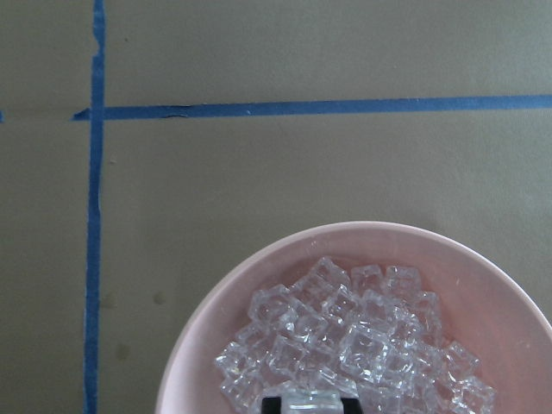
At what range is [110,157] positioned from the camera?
0.982ft

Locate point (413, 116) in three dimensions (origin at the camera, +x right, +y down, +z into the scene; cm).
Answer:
(10.4, -6.8, 30.4)

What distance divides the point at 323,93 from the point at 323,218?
0.315 feet

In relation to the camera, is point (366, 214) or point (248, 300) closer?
point (248, 300)

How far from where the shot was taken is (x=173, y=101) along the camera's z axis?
30.4 cm

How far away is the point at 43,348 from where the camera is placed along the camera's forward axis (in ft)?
0.93

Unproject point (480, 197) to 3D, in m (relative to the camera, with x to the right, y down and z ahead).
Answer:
(0.152, -0.006, 0.298)

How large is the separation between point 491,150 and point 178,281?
0.25m

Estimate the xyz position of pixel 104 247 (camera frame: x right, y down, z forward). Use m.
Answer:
(-0.126, 0.030, 0.292)

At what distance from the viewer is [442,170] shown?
0.30 m

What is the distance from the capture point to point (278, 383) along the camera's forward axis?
0.24 metres

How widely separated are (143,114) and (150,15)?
0.263 ft

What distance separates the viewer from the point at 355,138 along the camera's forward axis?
0.991ft

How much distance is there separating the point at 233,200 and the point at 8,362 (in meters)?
0.20

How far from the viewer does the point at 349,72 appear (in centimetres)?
30.7

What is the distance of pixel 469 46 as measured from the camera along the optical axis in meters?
0.31

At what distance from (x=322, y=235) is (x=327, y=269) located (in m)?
0.06

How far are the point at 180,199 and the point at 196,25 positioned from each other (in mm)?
137

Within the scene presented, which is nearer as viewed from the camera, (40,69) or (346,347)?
(346,347)

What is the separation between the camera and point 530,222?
0.30 metres
